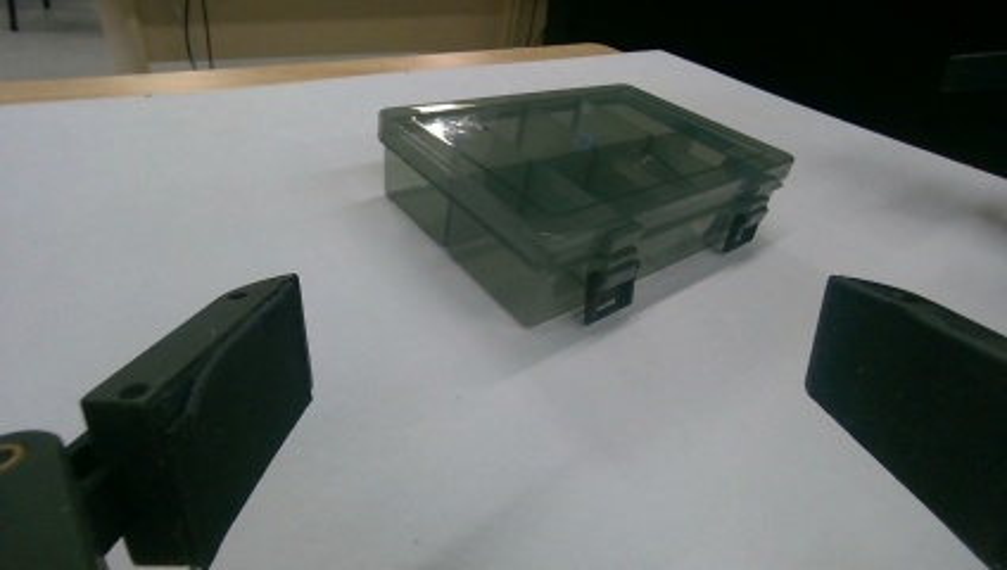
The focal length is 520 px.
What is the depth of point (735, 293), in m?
0.263
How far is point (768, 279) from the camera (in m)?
0.279
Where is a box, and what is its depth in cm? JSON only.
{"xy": [571, 186], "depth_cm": 23.0}
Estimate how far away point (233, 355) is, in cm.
7.1
